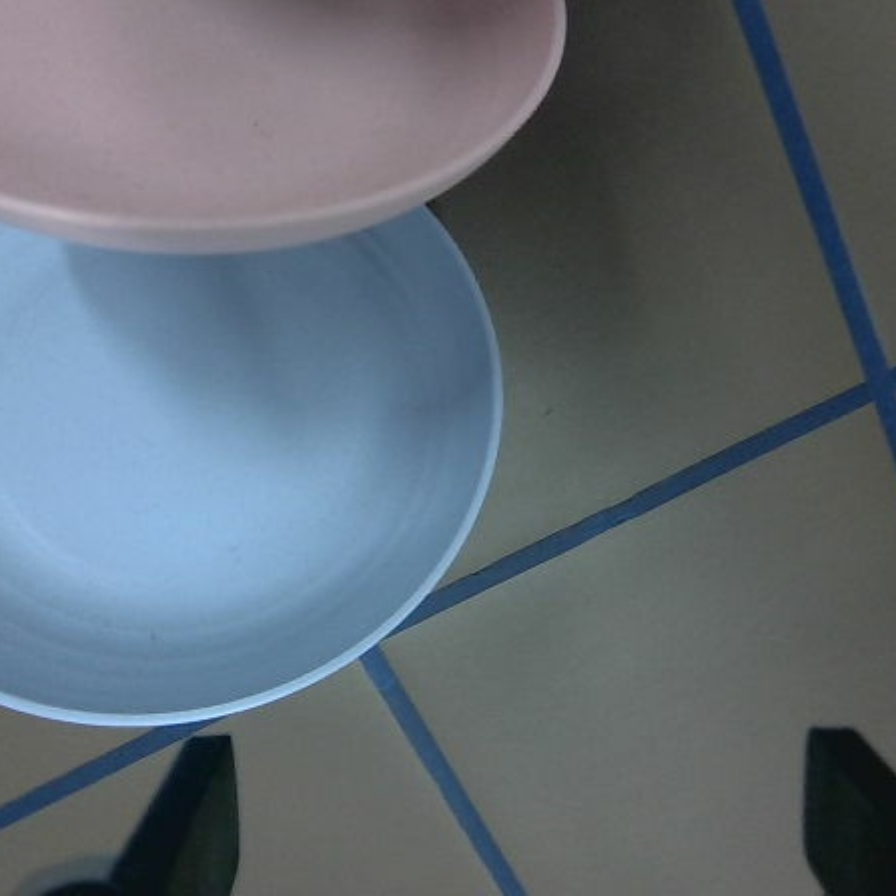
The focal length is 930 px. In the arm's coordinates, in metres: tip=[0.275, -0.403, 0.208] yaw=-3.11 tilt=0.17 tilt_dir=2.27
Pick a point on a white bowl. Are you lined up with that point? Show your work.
White bowl: at (127, 490)
Where the gripper would land: (447, 527)
Offset right in the picture ≈ -0.097 m
Offset up in the picture ≈ 0.005 m
Picture right, in the arm's axes = (cos(yaw), sin(yaw)) = (cos(-3.11), sin(-3.11)) = (-1.000, -0.032)
Picture up, in the arm's axes = (-sin(yaw), cos(yaw)) = (0.032, -1.000)
Move = offset right * picture right + offset up * picture up = -0.097 * (-1.000, -0.032) + 0.005 * (0.032, -1.000) = (0.097, -0.002) m
New position = tip + move = (0.275, -0.403) + (0.097, -0.002) = (0.372, -0.405) m
Distance to move = sqrt(0.097^2 + (-0.002)^2) = 0.097 m
Lined up (within 0.02 m)? 0.097 >= 0.02, so no
